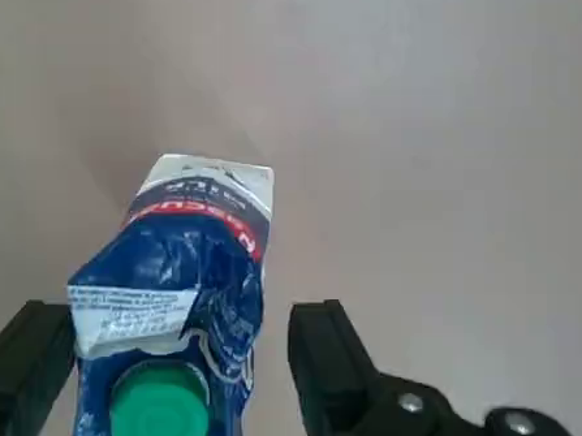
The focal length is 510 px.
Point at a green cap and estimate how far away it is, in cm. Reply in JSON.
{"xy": [156, 408], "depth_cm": 14.6}
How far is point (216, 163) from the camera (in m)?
0.311
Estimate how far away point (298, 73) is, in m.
0.324
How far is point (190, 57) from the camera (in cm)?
32.5
